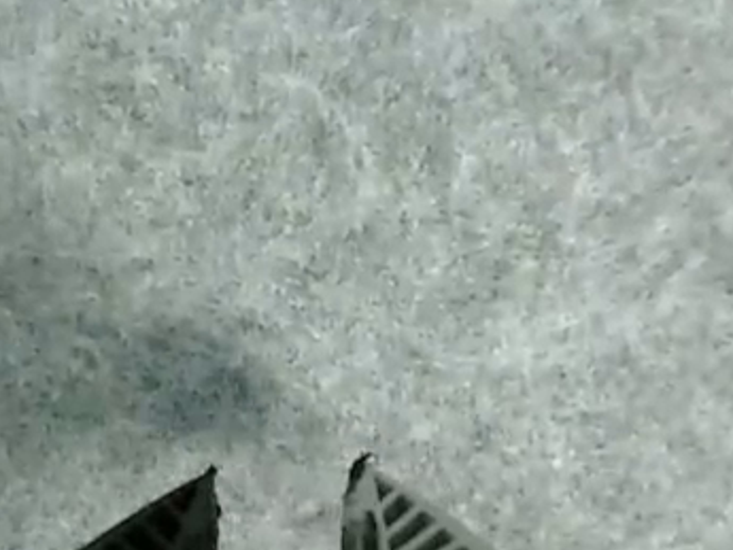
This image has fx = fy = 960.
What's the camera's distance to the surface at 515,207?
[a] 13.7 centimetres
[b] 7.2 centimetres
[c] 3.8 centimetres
[a] 13.7 centimetres
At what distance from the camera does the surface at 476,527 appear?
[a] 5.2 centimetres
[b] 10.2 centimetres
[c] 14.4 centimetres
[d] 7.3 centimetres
[c] 14.4 centimetres
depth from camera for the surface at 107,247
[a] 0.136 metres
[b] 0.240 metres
[a] 0.136 metres
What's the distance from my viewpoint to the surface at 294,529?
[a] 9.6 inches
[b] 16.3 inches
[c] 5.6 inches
[c] 5.6 inches
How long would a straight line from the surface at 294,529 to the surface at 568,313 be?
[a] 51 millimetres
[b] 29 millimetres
[a] 51 millimetres
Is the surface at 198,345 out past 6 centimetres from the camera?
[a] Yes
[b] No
[a] Yes
